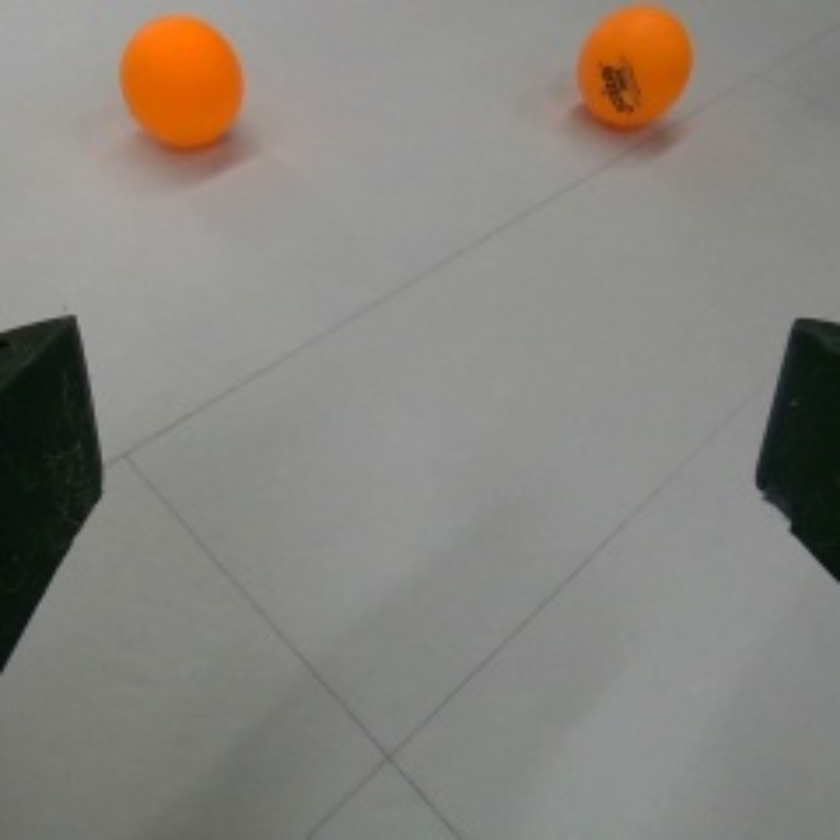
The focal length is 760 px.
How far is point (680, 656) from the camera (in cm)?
15.6
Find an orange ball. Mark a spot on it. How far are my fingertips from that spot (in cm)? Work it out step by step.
Where the fingertips would meet: pixel (414, 387), depth ≈ 10.8 cm
Orange ball: pixel (635, 61), depth ≈ 26.1 cm
Ahead = object depth - fingertip depth = 26.1 - 10.8 = 15.3 cm
Right of the fingertips ≈ 8.3 cm
Down from the fingertips ≈ -11.9 cm
Straight-line distance = √(ahead² + right² + down²) = √(15.3² + 8.3² + (-11.9)²) = 21.1 cm
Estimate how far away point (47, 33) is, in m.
0.309
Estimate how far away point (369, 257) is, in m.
0.231
